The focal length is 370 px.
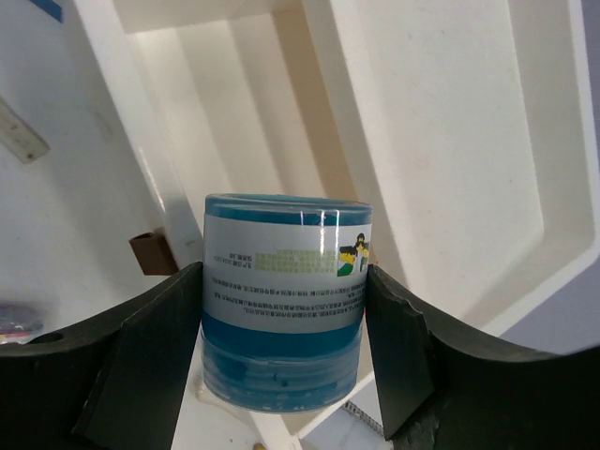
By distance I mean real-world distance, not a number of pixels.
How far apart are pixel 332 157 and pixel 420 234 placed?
88 mm

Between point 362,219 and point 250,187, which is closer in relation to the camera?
point 362,219

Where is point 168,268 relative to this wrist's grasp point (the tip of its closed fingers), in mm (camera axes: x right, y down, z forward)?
(-55, 1, 21)

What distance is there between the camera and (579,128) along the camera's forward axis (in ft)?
0.87

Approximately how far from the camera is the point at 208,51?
0.22 m

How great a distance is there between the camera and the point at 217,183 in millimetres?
232

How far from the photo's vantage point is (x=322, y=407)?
0.399ft

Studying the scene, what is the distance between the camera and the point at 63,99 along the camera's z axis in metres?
0.32

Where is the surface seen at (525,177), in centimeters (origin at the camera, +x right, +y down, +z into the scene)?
(17.7, -4.2, 28.6)

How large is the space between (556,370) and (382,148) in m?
0.16

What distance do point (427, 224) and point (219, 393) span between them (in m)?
0.16

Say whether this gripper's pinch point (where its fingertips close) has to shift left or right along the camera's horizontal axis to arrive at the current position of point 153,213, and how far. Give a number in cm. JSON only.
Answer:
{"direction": "left", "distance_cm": 5.9}

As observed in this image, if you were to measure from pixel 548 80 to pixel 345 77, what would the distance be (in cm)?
18.6

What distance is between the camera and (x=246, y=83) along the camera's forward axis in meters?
0.24

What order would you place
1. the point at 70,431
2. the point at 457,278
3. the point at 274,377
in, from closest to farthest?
the point at 70,431
the point at 274,377
the point at 457,278

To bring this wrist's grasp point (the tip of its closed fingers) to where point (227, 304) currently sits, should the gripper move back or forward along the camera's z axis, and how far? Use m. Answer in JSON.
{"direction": "back", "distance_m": 0.030}

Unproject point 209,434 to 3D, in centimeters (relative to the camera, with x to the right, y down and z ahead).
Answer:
(-10.1, 22.7, 40.5)

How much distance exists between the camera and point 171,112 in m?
0.22

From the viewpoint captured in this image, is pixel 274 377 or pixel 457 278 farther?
pixel 457 278

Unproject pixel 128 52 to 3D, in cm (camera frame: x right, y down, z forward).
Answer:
(-6.8, -7.1, 14.4)

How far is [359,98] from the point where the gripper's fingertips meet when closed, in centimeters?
9.5

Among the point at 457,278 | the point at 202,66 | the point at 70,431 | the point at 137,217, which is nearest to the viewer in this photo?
the point at 70,431

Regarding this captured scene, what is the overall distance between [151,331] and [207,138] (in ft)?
0.53

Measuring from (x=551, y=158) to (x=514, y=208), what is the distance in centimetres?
5.2

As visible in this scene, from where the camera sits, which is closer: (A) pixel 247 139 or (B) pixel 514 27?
(A) pixel 247 139

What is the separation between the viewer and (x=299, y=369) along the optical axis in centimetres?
11.7

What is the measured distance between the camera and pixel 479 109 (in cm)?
24.8
